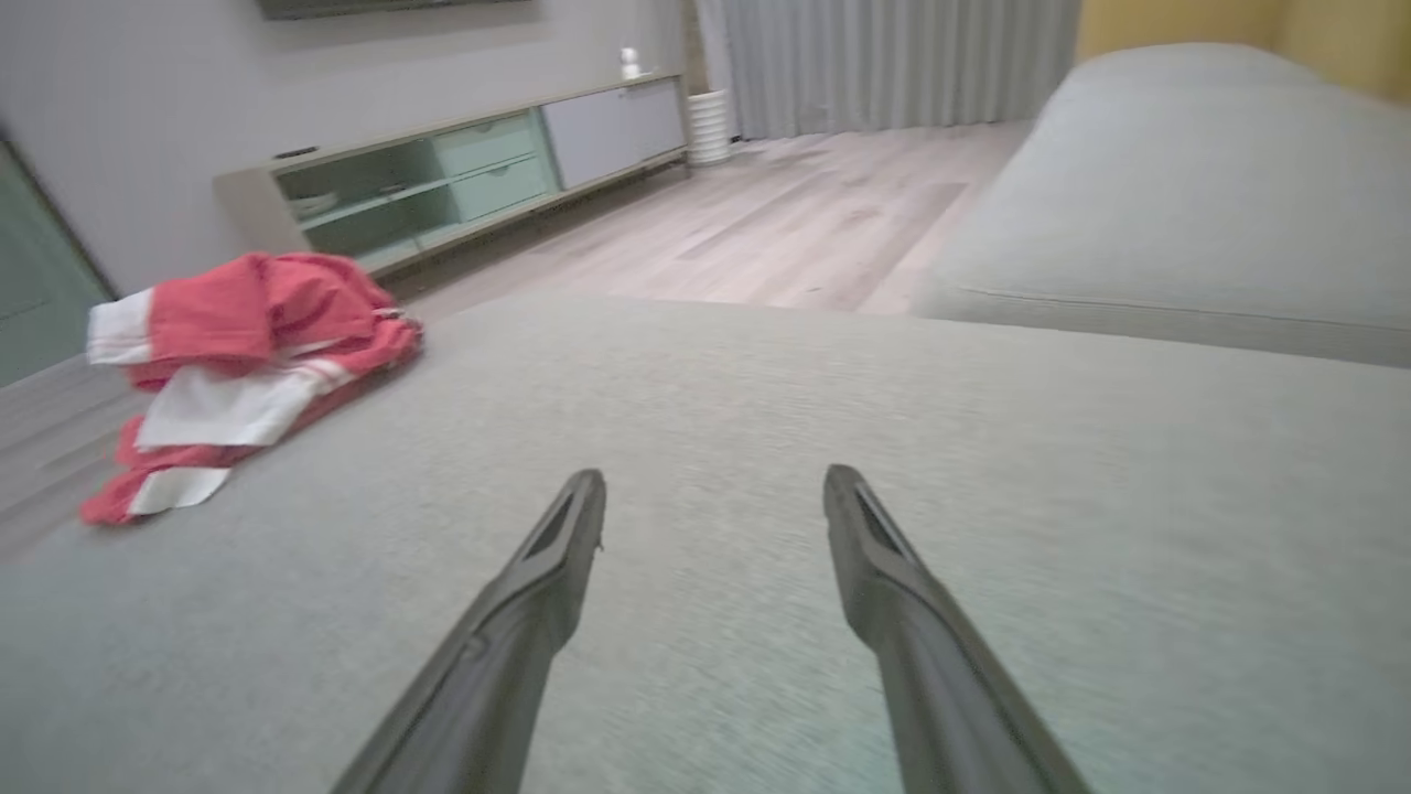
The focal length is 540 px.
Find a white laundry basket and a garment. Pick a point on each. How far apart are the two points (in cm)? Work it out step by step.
White laundry basket: pixel (708, 150), depth ≈ 308.1 cm
Garment: pixel (257, 340), depth ≈ 34.8 cm
Gap in the image plane ≈ 162.2 cm
Depth gap = 308.1 − 34.8 = 273.3 cm
Total distance = √(gap in the image plane² + depth gap²) = √(162.2² + 273.3²) = 317.8 cm
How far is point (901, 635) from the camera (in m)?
0.072
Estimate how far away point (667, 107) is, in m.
2.654
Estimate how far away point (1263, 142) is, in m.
0.593
